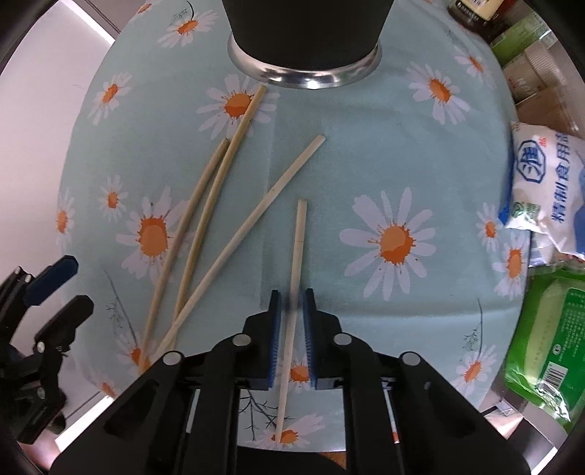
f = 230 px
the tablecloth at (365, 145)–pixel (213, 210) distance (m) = 0.08
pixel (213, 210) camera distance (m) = 0.11
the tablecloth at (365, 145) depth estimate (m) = 0.10
